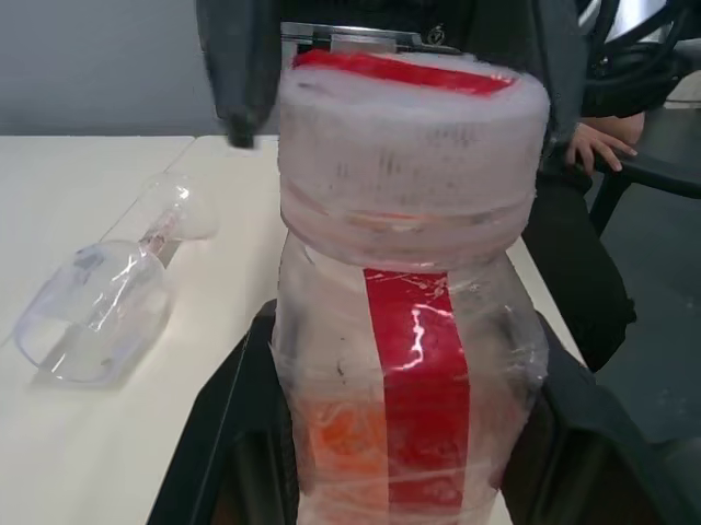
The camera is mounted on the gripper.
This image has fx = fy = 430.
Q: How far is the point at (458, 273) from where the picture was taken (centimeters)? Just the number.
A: 6
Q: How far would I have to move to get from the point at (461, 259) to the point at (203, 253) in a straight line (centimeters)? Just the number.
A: 35
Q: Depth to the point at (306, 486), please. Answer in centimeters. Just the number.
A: 7
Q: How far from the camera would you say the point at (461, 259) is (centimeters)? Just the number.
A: 6
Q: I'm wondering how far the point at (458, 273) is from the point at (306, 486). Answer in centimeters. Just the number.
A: 4
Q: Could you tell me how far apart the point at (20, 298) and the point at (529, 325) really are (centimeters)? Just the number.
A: 38
